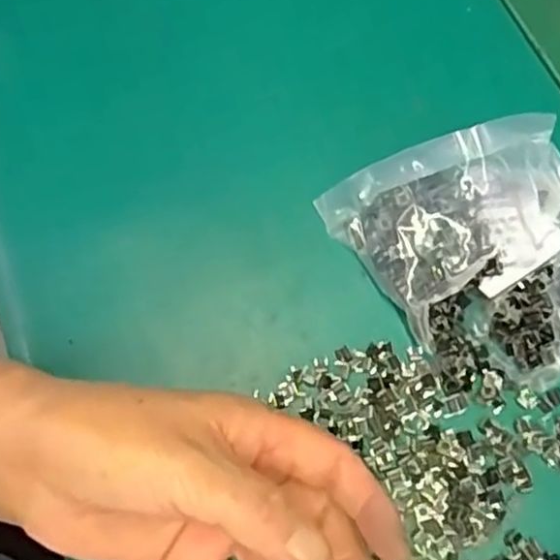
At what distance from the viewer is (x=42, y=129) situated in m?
1.046

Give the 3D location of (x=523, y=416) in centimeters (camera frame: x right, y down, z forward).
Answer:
(10.7, 5.9, 30.7)

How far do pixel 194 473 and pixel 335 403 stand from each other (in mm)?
92

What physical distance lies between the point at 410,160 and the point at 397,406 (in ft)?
0.355

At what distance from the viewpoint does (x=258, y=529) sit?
238mm

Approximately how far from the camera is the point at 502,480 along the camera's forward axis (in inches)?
11.80

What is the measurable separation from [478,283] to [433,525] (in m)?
0.103

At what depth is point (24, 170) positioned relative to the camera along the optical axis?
1.101 meters

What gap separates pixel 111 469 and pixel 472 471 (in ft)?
0.494

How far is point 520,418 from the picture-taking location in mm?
308

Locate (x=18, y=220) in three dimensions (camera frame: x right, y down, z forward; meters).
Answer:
(-0.420, -0.098, 1.126)

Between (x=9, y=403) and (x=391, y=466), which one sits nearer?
(x=9, y=403)

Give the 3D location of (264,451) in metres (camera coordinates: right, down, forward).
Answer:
(-0.006, 0.062, 0.264)

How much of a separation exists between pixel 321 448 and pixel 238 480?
0.042 m

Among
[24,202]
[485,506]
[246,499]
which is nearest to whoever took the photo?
[246,499]

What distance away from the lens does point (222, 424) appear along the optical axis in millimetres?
255

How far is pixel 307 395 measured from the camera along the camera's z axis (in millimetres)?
314

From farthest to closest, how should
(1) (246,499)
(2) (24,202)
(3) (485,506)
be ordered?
(2) (24,202) → (3) (485,506) → (1) (246,499)

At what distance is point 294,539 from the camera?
0.245m

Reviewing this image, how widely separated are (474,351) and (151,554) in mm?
157

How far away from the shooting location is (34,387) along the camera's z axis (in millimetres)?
263

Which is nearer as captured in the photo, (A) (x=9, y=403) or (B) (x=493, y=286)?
(A) (x=9, y=403)

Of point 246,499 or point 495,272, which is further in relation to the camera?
point 495,272
